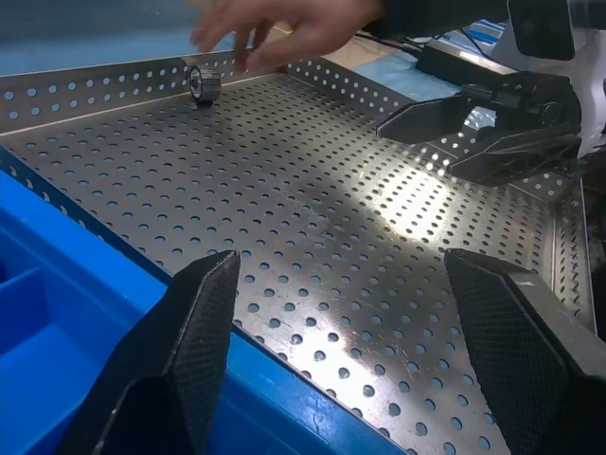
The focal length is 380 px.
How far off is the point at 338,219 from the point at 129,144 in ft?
0.59

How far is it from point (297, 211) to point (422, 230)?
0.11m

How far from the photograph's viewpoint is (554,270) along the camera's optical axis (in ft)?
0.99

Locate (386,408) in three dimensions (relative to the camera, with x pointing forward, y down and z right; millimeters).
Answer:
(179, 88, 40)

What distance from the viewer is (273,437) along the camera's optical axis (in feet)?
0.37

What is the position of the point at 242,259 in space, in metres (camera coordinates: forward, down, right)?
(0.231, 0.019, -0.039)

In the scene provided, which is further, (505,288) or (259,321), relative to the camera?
(259,321)

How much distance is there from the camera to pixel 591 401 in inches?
2.17

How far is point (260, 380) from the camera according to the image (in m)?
0.11

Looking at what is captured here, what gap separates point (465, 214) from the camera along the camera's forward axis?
0.35m

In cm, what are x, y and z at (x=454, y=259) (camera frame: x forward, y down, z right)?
(9.8, 0.8, 4.0)

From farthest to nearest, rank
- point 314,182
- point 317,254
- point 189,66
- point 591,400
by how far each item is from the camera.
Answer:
point 189,66 → point 314,182 → point 317,254 → point 591,400

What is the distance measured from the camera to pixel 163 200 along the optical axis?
25.3 centimetres

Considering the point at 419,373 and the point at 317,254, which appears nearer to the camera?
the point at 419,373

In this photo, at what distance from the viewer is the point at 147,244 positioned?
220 millimetres

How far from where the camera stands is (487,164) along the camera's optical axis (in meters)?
0.19

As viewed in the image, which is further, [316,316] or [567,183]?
[567,183]

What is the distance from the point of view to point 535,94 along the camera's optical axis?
0.22 m

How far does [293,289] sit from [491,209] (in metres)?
0.25

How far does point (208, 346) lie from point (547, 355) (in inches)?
2.44

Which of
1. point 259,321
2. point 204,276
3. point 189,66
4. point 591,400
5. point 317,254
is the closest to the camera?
point 591,400

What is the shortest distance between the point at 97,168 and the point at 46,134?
0.188ft

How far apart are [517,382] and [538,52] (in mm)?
228
